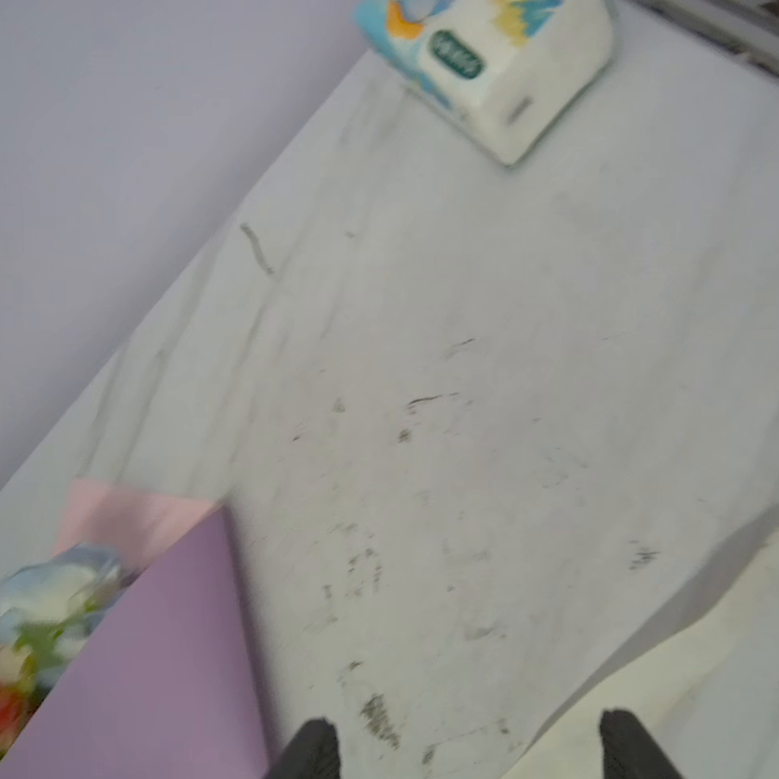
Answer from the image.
Q: Is the tissue pack at [485, 48] placed to the right of the hand? True or false?
A: true
Q: Quick one: in the image, is the cone at [124, 758] right of the tissue pack at [485, 48] or left of it?
A: left
Q: The direction from the cone at [124, 758] to the tissue pack at [485, 48] in the image: down or up?
A: up
